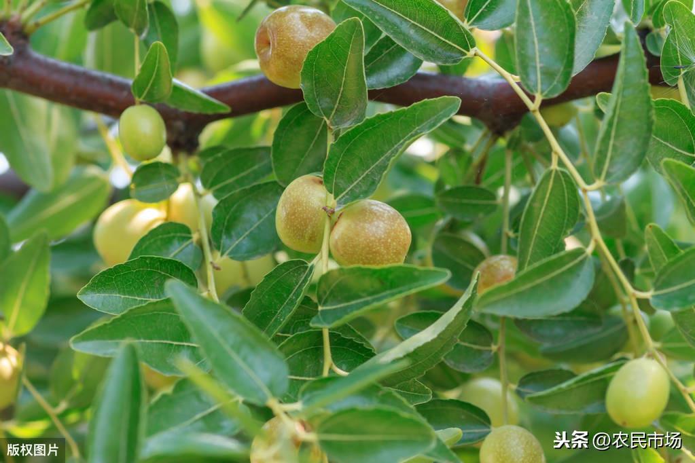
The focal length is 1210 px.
Which is the closer of the two, the serrated green leaf located at (626, 117) or the unripe green jujube located at (290, 41)?
serrated green leaf
Length of the serrated green leaf located at (626, 117), in millimetres? Digits only.
47
What's your best estimate of how long the unripe green jujube located at (290, 41) is, in millimetres? Digits only.
29
